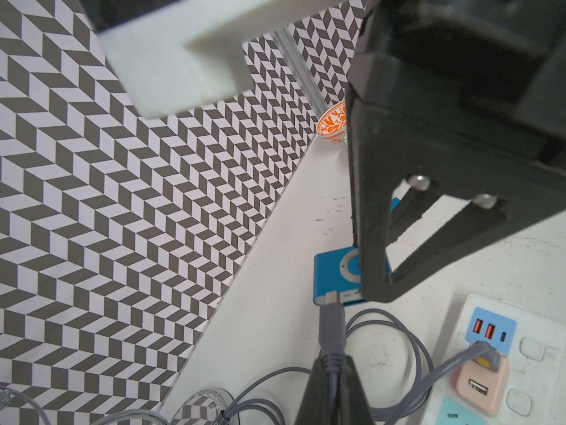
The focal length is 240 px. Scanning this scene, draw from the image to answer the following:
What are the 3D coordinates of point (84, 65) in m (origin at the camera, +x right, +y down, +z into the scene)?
(-0.271, -0.190, 0.401)

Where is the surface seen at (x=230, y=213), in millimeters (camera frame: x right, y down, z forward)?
(-107, 6, 547)

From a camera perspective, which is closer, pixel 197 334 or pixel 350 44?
pixel 197 334

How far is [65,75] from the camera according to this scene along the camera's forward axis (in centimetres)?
39.0

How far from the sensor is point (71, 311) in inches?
15.45

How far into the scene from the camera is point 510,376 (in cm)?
15.8

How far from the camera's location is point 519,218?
0.200 ft

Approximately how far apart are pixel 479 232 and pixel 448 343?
0.224 meters

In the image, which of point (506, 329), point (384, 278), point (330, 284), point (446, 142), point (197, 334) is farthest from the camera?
point (197, 334)

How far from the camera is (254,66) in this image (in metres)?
0.576

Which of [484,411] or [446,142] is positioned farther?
[484,411]

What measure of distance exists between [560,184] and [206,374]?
0.493m

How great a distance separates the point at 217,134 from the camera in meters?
0.526

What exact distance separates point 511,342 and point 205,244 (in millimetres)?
491

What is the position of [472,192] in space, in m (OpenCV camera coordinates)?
(0.053, -0.005, 0.059)

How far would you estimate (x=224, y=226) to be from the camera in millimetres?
539

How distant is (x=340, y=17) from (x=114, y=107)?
0.473m

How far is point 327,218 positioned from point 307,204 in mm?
75

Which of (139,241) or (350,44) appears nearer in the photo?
(139,241)

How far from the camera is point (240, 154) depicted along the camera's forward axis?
1.837 feet

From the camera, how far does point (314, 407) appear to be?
6.1 centimetres

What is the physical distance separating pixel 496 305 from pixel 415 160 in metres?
0.233

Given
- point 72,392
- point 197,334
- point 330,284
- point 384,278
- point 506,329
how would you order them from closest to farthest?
point 384,278 → point 330,284 → point 506,329 → point 72,392 → point 197,334
